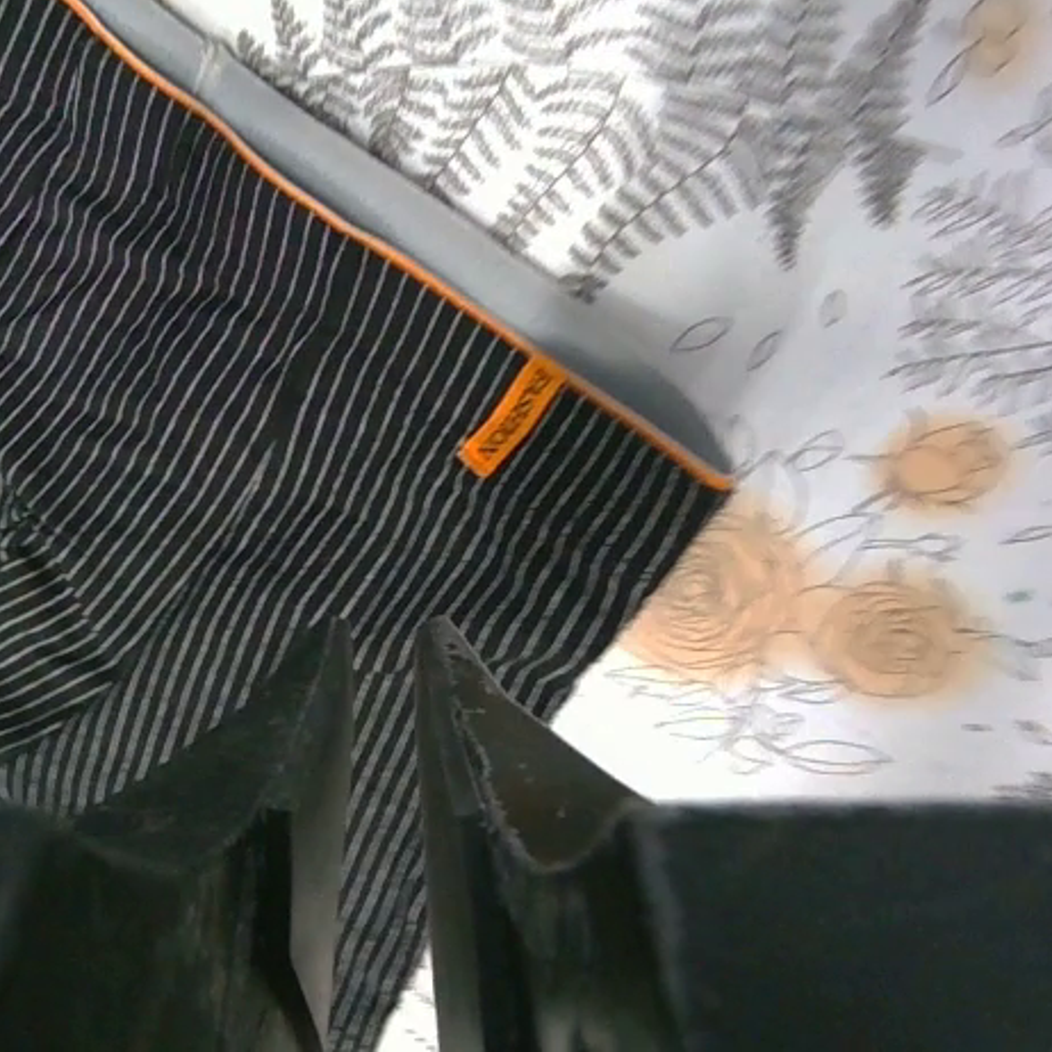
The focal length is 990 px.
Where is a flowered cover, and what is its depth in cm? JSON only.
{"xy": [943, 185], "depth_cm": 18.9}
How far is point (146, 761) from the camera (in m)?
0.281
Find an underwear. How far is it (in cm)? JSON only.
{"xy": [39, 413], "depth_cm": 27.1}
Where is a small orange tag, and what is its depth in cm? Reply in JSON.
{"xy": [536, 385], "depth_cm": 22.1}
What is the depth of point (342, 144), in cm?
22.5
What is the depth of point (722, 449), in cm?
21.5
